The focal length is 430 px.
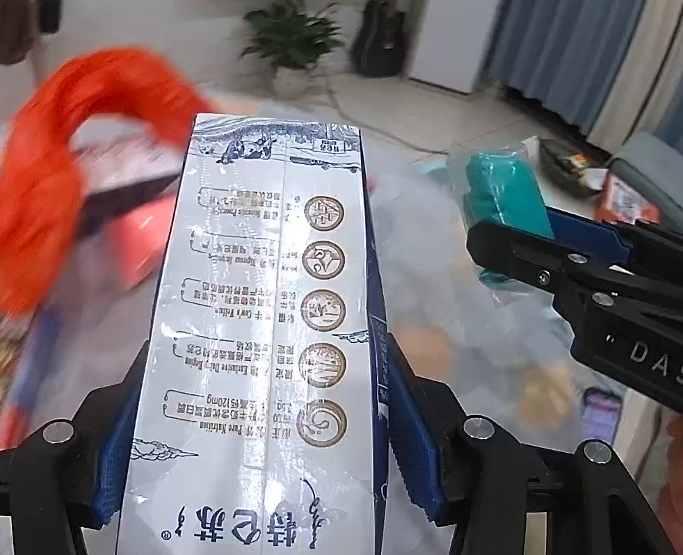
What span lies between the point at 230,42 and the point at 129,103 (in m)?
1.830

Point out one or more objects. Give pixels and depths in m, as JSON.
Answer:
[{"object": "orange plastic bag", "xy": [56, 198], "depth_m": 0.155}]

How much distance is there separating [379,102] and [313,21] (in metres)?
0.599

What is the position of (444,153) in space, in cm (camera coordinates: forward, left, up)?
(195.2, -50.4, 57.8)

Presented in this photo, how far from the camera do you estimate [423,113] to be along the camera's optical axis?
2.226 meters

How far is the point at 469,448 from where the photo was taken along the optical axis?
0.247ft

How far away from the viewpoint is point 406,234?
0.296m

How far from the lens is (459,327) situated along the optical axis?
253 mm

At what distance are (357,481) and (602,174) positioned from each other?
143.1cm

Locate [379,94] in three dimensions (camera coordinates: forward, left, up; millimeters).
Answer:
(2266, -240, 1024)

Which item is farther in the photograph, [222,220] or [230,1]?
[230,1]

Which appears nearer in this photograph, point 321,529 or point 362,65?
point 321,529

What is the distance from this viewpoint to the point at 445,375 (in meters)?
0.229

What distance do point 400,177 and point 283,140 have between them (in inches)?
9.08

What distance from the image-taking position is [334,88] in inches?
85.76

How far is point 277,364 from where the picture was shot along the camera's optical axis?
9.2 centimetres

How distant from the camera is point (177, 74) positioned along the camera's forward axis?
23.4 cm

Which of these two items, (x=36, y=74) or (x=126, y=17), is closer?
(x=36, y=74)
